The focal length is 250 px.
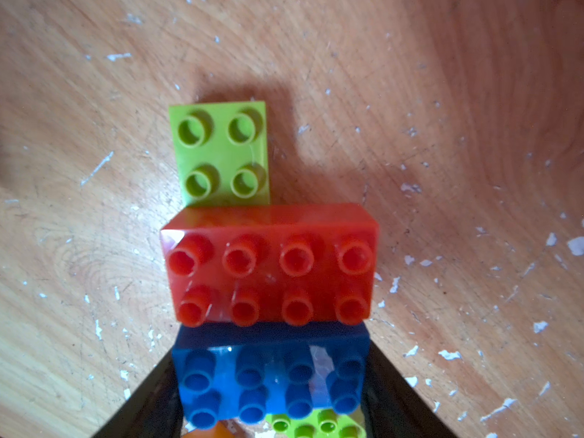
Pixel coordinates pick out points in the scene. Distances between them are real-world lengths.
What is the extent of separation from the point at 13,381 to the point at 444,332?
0.250m

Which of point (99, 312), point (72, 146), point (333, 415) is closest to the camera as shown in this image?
point (333, 415)

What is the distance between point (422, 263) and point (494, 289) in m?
0.040

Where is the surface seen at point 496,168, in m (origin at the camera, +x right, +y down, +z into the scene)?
(0.084, -0.020, 0.107)

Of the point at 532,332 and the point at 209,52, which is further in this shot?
the point at 532,332

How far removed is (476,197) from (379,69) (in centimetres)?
6.6

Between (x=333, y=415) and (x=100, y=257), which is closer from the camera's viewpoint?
(x=333, y=415)

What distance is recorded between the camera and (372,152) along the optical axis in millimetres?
102

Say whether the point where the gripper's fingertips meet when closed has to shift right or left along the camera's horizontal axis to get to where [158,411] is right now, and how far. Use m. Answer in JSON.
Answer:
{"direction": "left", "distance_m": 0.029}

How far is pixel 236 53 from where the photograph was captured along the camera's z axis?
0.290 ft

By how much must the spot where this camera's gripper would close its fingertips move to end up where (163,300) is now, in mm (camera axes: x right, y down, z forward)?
(-60, -10, 26)

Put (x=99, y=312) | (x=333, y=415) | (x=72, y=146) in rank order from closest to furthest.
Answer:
(x=333, y=415)
(x=72, y=146)
(x=99, y=312)

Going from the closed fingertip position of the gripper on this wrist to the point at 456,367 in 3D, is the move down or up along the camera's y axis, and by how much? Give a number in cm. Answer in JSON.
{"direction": "down", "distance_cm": 2.7}

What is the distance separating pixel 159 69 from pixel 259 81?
0.038 m

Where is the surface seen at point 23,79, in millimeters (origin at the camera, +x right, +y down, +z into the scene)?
(-105, -51, 87)

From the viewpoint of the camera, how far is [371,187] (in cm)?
10.7

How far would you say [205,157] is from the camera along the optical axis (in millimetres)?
80

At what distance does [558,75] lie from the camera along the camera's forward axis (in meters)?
0.096

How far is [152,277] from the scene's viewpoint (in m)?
0.118

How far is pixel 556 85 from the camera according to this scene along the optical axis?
97 millimetres

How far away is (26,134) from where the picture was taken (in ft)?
0.308

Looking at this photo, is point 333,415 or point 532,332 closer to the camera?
point 333,415

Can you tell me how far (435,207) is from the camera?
11.1cm

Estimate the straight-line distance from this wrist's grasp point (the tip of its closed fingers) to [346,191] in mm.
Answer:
68

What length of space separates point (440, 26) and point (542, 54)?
39 millimetres

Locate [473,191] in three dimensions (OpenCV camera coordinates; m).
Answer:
(0.077, -0.011, 0.110)

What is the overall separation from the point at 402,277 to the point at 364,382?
0.185ft
